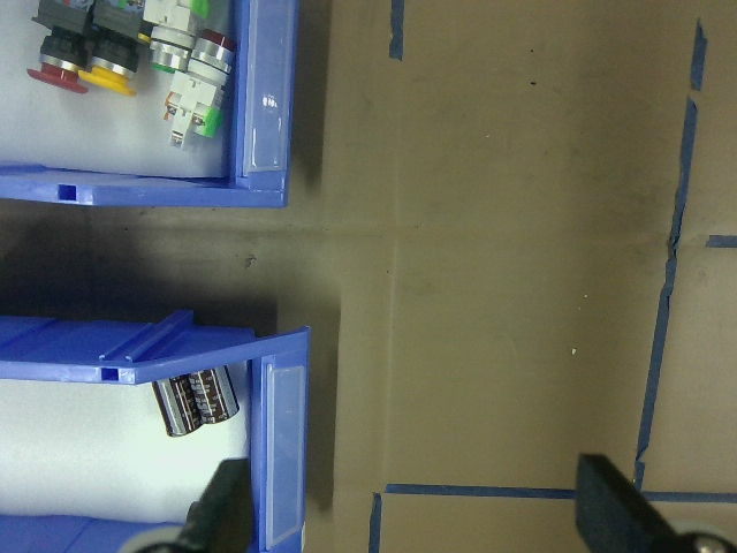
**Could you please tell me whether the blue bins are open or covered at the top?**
Open at the top

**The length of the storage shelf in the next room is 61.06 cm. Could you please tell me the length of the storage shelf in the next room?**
61.06 cm

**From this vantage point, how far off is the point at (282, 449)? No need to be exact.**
about 16 inches

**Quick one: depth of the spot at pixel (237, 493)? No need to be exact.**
about 5 inches

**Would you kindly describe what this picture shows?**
Two blue plastic bins, one holding push-button switches and the other holding dark cylindrical parts, sit on a brown surface marked with strips of blue tape, with dark gripper fingers at the bottom edge.

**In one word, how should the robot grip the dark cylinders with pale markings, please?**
Gently

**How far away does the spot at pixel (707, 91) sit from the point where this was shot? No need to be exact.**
about 16 inches

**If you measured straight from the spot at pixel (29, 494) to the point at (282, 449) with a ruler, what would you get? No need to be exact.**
about 10 inches

